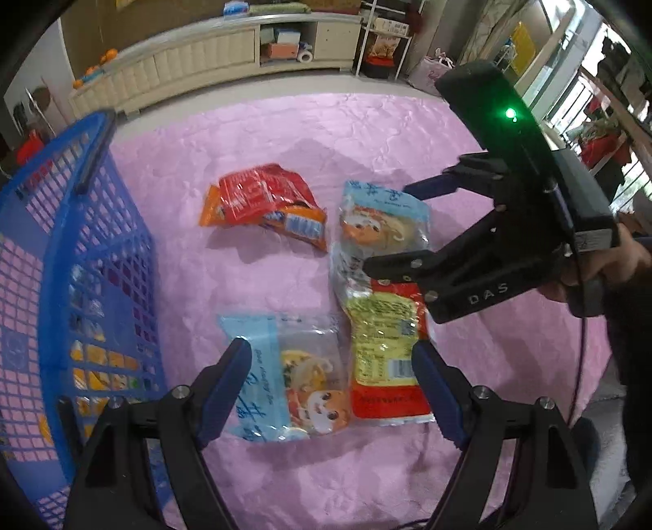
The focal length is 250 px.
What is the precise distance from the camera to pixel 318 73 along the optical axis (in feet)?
3.662

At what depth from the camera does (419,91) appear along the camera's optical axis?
1215mm

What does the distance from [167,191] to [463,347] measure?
0.320 metres

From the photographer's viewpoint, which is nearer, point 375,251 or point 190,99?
point 375,251

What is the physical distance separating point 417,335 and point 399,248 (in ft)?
0.219

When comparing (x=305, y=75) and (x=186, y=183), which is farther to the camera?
(x=305, y=75)

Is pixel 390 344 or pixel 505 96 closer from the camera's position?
pixel 505 96

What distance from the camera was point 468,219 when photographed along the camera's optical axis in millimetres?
243

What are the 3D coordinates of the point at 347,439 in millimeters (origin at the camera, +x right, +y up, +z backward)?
(12, -117, -148)

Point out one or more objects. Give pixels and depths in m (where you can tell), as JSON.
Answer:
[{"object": "pink cloth", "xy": [408, 135], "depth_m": 0.288}, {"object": "light blue packet", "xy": [383, 216], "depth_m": 0.182}, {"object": "blue basket", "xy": [82, 245]}, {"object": "long cream cabinet", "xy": [228, 61]}]

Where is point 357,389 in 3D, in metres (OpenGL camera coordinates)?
(0.018, -0.074, -0.147)

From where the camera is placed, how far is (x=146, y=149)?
0.228m

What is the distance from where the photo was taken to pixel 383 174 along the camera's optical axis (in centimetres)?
24.8

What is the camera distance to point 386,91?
3.712 feet

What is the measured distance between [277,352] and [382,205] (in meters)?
0.132

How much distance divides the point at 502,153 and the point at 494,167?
8.9 centimetres

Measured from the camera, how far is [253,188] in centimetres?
18.2

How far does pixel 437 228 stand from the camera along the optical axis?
23.0cm
